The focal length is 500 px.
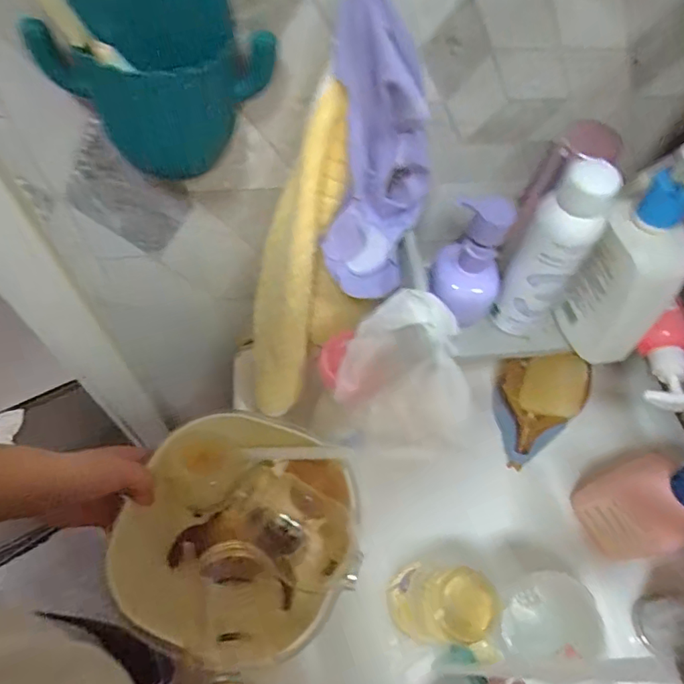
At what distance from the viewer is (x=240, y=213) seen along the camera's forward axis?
1.448ft

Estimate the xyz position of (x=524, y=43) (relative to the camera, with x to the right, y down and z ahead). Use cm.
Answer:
(12.3, -20.2, 33.4)

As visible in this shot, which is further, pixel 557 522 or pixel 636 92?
pixel 557 522

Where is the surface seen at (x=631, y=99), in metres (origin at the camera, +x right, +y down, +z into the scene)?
(0.221, -0.185, 0.377)

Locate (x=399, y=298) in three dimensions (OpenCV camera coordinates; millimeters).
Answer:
(45, -34, 384)

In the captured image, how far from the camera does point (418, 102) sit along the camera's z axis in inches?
12.15

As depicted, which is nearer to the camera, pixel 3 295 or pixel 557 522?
pixel 3 295

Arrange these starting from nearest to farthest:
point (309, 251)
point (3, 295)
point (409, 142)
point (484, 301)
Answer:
point (409, 142)
point (309, 251)
point (484, 301)
point (3, 295)

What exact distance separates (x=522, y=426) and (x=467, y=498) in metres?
0.115

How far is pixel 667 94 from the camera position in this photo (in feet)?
1.228

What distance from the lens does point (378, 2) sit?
0.922ft

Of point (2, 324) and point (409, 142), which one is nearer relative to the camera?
point (409, 142)

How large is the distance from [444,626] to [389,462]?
0.646 feet

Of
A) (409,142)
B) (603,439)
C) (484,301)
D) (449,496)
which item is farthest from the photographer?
(449,496)

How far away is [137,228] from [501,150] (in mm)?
317

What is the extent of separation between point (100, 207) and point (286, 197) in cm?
15.7

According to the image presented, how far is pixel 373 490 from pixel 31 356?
434mm

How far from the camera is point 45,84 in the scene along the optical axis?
12.47 inches

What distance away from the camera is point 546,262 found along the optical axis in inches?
14.98

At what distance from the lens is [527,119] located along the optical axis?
15.16 inches

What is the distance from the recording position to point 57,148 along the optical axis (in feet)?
1.183

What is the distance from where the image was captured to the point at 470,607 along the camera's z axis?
0.495 m

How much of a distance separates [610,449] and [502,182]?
1.070 feet
